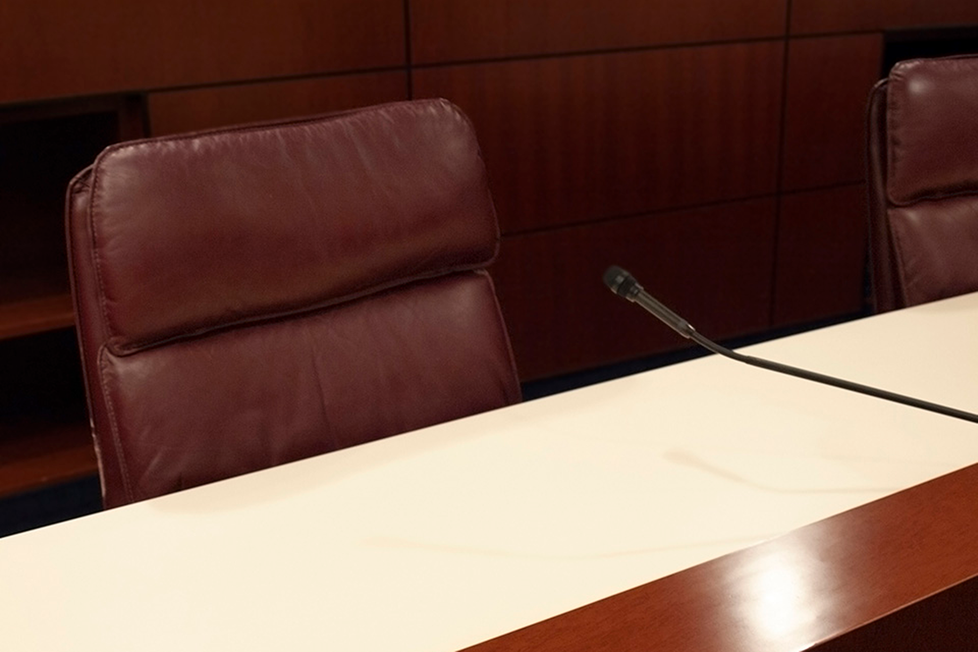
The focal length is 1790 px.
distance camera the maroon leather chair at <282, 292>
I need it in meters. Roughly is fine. 2.12 meters.
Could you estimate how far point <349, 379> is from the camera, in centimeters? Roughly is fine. 217 centimeters.
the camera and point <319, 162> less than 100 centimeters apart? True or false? False.
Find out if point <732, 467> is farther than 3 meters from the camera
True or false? False.
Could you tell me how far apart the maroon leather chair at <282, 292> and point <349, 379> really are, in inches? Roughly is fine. 5 inches.
